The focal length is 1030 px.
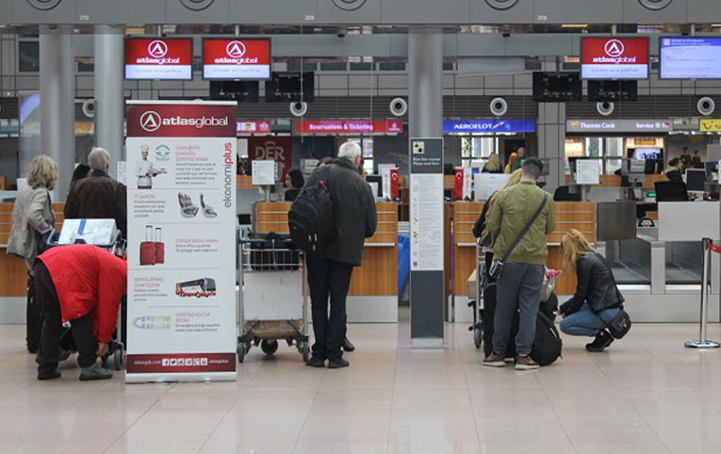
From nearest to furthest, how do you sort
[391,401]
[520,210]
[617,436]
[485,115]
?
[617,436], [391,401], [520,210], [485,115]

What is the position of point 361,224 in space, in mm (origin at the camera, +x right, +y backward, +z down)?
(7, -7688, -18)

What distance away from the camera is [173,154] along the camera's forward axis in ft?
22.7

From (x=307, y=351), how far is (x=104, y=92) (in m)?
9.10

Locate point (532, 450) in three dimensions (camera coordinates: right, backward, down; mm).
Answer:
(844, -5047, 1101)

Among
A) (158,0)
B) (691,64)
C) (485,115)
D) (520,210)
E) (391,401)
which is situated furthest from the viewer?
(485,115)

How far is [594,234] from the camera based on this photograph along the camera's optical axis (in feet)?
34.1

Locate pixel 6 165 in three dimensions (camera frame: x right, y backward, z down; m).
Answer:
(-9.90, -28.66, -1.72)

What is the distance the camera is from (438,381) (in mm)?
7059

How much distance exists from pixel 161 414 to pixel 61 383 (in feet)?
4.53

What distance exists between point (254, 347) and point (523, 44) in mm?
11683

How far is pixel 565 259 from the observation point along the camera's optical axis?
27.6 ft

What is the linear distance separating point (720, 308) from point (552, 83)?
30.2 feet

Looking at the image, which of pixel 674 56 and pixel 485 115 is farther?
pixel 485 115

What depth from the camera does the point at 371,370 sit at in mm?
7523

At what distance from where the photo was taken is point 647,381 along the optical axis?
703cm

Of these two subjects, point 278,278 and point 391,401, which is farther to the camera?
point 278,278

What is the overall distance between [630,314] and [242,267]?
14.2ft

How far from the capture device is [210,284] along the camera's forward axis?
6.95 metres

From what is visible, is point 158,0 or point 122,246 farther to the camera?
point 158,0

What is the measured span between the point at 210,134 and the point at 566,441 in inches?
126

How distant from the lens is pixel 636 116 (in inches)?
1026

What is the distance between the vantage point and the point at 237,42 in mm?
14203
